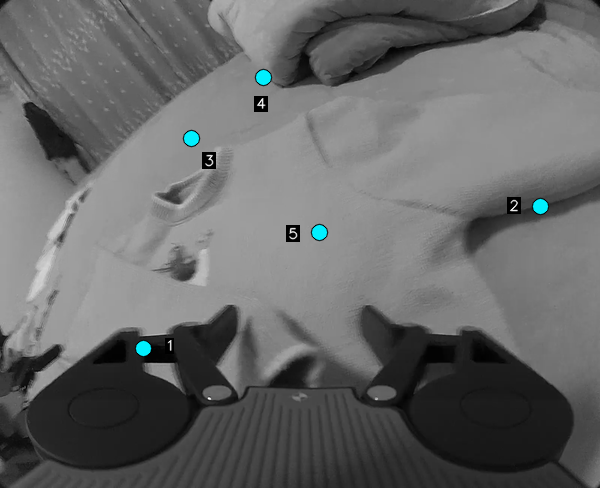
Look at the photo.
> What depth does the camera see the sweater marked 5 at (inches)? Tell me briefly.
About 7.1 inches from the camera.
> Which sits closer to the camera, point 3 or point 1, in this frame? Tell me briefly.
I'd say point 1.
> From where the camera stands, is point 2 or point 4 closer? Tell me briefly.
Should be point 2.
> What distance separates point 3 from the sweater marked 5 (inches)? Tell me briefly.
~18.5 inches
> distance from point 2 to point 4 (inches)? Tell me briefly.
Around 24.6 inches.
